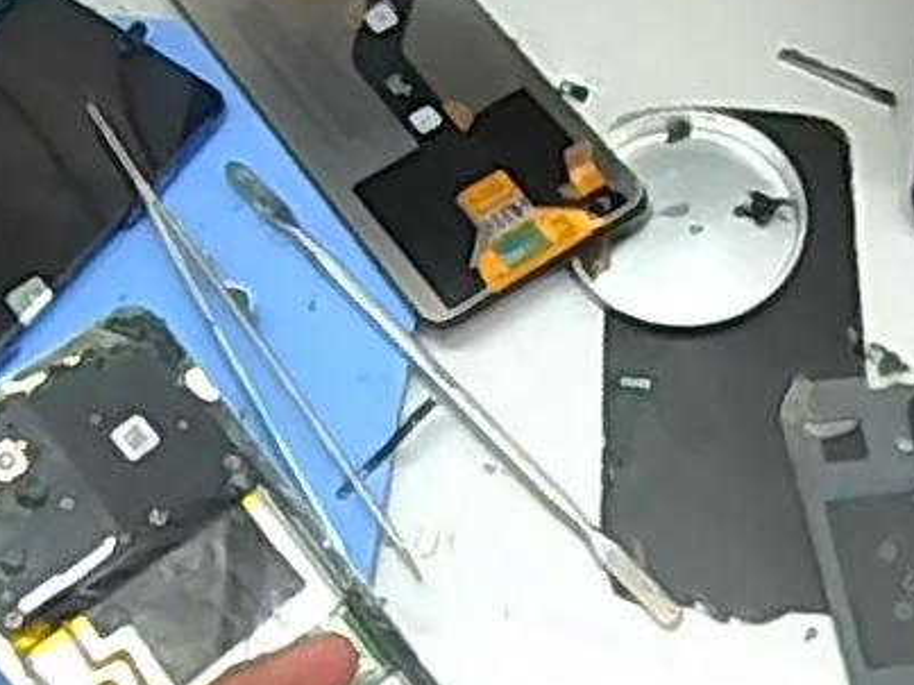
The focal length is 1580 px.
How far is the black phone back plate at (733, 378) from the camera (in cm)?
42.1
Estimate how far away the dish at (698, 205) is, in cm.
43.0
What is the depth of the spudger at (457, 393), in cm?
40.7
